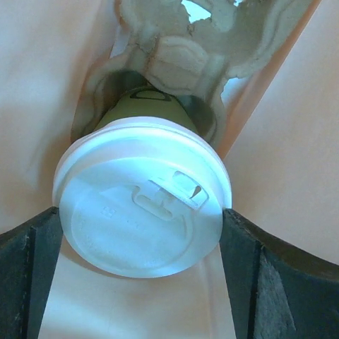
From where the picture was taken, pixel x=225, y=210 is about 14 cm away.
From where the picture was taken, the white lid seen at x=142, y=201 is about 14 cm away.
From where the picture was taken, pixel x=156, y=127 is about 13 cm away.
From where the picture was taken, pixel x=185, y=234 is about 14 cm away.
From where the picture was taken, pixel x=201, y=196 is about 14 cm away.
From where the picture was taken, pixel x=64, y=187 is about 13 cm away.
